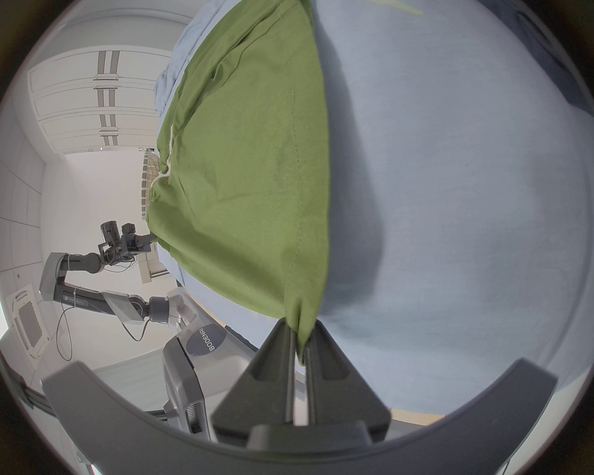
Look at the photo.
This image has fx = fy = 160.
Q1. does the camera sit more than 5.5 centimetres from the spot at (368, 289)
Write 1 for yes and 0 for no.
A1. 1

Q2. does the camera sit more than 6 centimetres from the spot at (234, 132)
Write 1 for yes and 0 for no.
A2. 1

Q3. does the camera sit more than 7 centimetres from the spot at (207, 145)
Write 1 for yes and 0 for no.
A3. 1

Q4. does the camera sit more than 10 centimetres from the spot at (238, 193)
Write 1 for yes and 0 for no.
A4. 1

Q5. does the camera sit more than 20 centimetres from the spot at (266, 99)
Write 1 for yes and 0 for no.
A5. 0

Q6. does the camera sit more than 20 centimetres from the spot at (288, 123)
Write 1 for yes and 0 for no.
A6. 0

